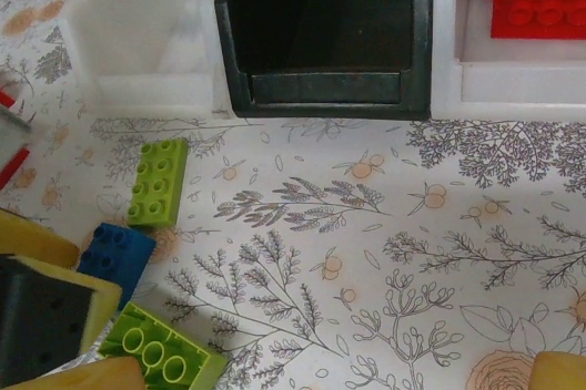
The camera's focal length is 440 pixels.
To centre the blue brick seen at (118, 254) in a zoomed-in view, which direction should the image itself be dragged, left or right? Right
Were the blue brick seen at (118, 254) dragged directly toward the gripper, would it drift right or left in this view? Right
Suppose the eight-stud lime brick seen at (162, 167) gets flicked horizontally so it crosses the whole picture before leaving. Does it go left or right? Right
